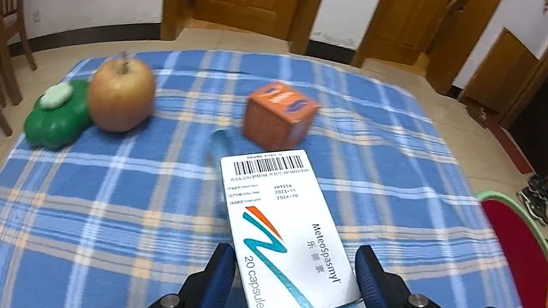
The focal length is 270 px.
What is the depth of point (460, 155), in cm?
145.2
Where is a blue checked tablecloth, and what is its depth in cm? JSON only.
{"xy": [86, 241], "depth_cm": 13.9}
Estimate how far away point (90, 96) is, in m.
0.16
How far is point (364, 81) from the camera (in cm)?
37.3
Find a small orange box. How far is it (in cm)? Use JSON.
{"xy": [280, 117], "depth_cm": 20.7}
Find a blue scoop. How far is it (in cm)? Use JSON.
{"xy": [220, 143], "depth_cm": 20.0}
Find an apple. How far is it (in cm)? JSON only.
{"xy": [121, 100], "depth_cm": 17.3}
